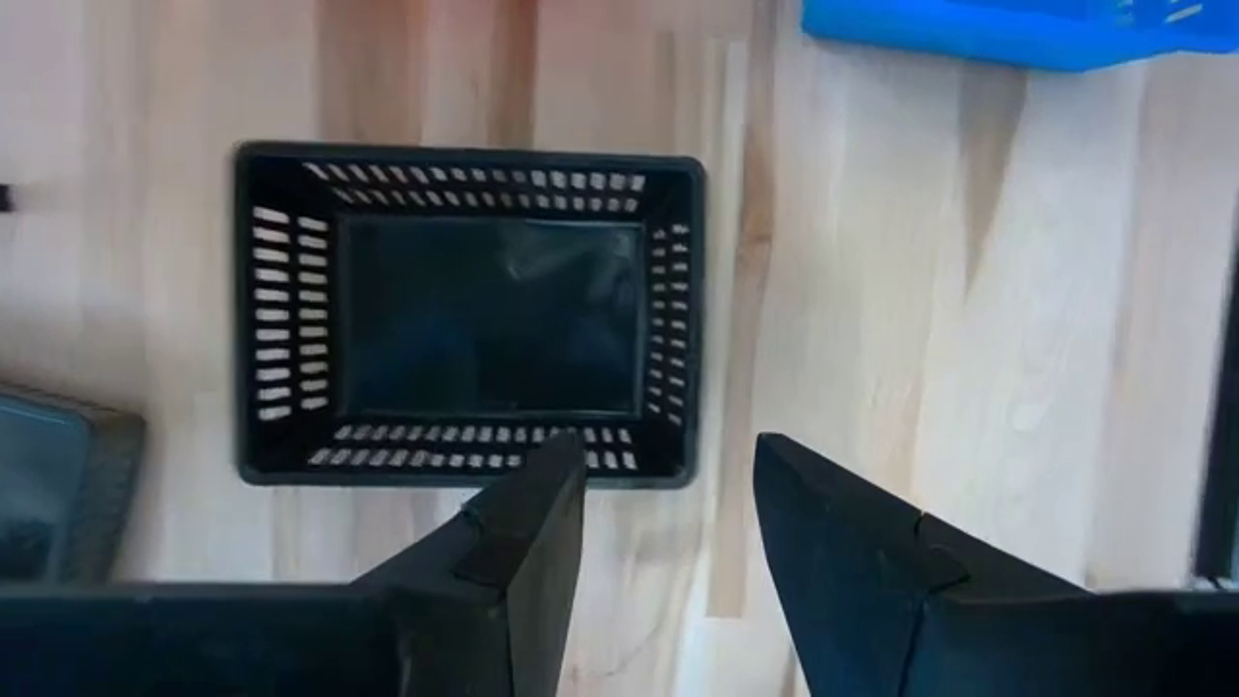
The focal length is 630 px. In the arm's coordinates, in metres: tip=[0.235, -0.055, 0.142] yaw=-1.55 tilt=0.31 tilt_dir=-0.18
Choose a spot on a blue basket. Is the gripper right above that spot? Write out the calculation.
Blue basket: at (1059, 35)
Spot straight below the gripper: (625, 380)
Gap right in the image ~ 0.148 m
Gap up in the image ~ 0.123 m
Image right, in the arm's axes = (cos(yaw), sin(yaw)) = (cos(-1.55), sin(-1.55)) = (0.021, -1.000)
Image up, in the arm's axes = (-sin(yaw), cos(yaw)) = (1.000, 0.021)
Move = gap right * image right + gap up * image up = 0.148 * (0.021, -1.000) + 0.123 * (1.000, 0.021) = (0.126, -0.145) m
New position = tip + move = (0.235, -0.055) + (0.126, -0.145) = (0.361, -0.200) m
Distance to move = sqrt(0.126**2 + (-0.145)**2) = 0.192 m
Lined up (within 0.02 m)? 0.192 >= 0.02, so no
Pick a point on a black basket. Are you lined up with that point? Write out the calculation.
Black basket: at (471, 297)
Spot straight below the gripper: (625, 380)
Gap right in the image ~ -0.064 m
Gap up in the image ~ 0.036 m
Image right, in the arm's axes = (cos(yaw), sin(yaw)) = (cos(-1.55), sin(-1.55)) = (0.021, -1.000)
Image up, in the arm's axes = (-sin(yaw), cos(yaw)) = (1.000, 0.021)
Move = gap right * image right + gap up * image up = -0.064 * (0.021, -1.000) + 0.036 * (1.000, 0.021) = (0.035, 0.065) m
New position = tip + move = (0.235, -0.055) + (0.035, 0.065) = (0.270, 0.010) m
Distance to move = sqrt(0.035**2 + 0.065**2) = 0.074 m
Lined up (within 0.02 m)? 0.074 >= 0.02, so no
